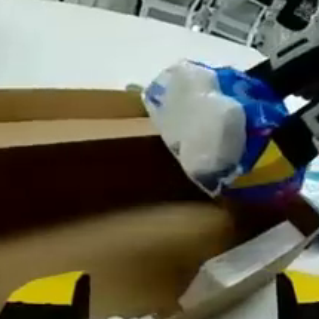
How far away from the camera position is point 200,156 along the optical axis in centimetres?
18.0

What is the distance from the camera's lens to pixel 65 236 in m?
0.272

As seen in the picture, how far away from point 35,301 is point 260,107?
15.9cm

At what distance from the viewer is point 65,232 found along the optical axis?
0.905 feet

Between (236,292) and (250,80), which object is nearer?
(250,80)

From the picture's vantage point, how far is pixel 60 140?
24.0 cm

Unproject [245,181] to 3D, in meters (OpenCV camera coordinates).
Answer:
(0.053, 0.014, 0.190)

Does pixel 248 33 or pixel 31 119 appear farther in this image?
pixel 248 33

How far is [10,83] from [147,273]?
0.355m

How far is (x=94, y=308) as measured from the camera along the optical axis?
22.7 centimetres

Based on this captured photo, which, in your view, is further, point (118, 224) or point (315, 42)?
point (118, 224)

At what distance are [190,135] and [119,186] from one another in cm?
14.0

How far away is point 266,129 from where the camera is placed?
178mm

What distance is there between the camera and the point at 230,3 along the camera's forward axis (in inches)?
118.33

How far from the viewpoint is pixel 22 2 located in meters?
0.810

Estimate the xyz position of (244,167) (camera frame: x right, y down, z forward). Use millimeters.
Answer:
(50, 5, 181)

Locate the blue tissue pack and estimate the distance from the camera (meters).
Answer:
[220, 119], 0.172 meters

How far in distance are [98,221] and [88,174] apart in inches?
2.12

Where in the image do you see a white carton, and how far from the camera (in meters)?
(238,263), 0.228 meters
